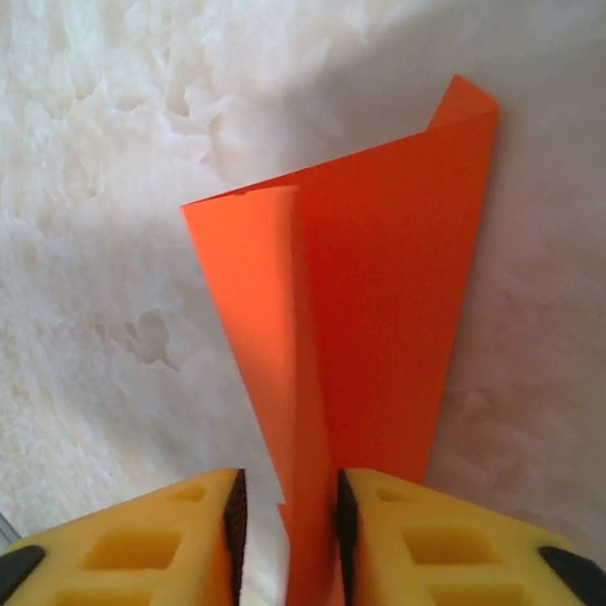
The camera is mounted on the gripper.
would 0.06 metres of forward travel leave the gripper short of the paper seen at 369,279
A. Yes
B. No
B
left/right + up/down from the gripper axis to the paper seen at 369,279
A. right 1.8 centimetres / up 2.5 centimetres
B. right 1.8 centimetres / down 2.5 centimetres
A
